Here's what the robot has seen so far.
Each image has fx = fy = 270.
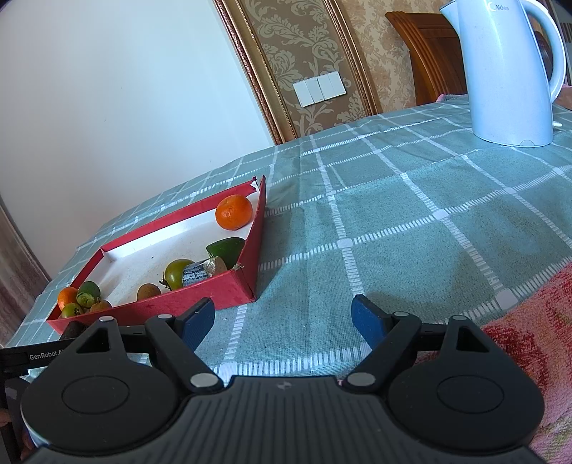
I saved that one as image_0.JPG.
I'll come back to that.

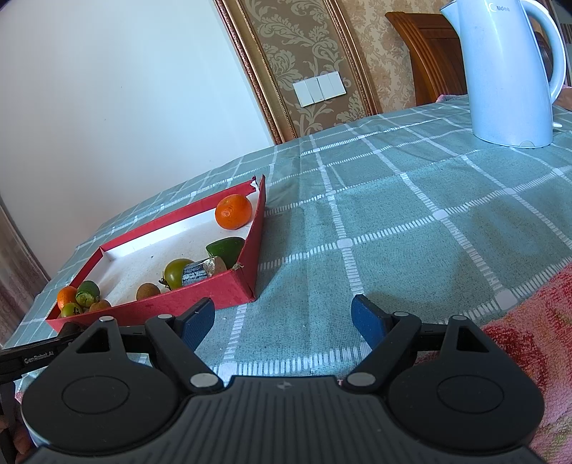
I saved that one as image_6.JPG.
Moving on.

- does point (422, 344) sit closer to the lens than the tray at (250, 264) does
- Yes
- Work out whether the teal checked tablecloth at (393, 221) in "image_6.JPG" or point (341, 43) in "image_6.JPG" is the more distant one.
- Depth comparison of the teal checked tablecloth at (393, 221) in "image_6.JPG" and point (341, 43) in "image_6.JPG": the farther is point (341, 43) in "image_6.JPG".
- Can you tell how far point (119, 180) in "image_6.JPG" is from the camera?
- The camera is separated from point (119, 180) in "image_6.JPG" by 859 mm.
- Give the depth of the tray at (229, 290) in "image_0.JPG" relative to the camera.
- The tray at (229, 290) in "image_0.JPG" is at a depth of 196 mm.
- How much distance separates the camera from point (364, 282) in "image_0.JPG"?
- Point (364, 282) in "image_0.JPG" appears at a camera distance of 180 mm.
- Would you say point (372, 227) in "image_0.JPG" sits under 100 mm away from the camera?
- No
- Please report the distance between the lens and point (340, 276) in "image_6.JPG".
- Relative to the camera, point (340, 276) in "image_6.JPG" sits at a depth of 194 mm.
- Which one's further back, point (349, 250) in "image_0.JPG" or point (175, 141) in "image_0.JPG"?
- Given point (349, 250) in "image_0.JPG" and point (175, 141) in "image_0.JPG", the farther one from the lens is point (175, 141) in "image_0.JPG".
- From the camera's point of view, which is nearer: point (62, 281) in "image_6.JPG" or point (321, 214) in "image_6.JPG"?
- In the comparison between point (62, 281) in "image_6.JPG" and point (321, 214) in "image_6.JPG", the closer to the camera is point (321, 214) in "image_6.JPG".
